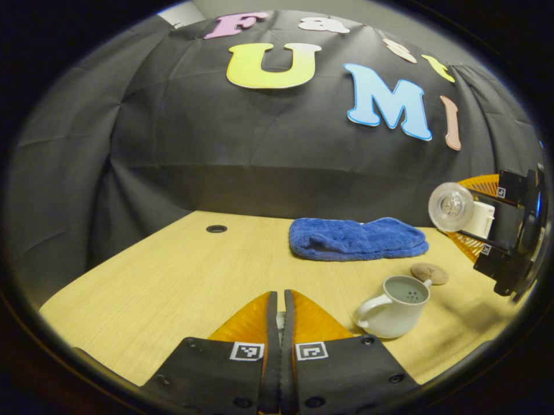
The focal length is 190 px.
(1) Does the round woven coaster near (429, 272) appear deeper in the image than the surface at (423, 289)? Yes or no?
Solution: yes
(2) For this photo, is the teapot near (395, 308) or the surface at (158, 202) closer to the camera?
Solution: teapot near (395, 308)
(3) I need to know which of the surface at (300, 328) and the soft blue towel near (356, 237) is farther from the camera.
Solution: soft blue towel near (356, 237)
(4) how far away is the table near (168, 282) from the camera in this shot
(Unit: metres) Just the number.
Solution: 0.240
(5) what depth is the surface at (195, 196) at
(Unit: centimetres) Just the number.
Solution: 61.5
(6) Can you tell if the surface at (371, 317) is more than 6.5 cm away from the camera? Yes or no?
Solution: yes
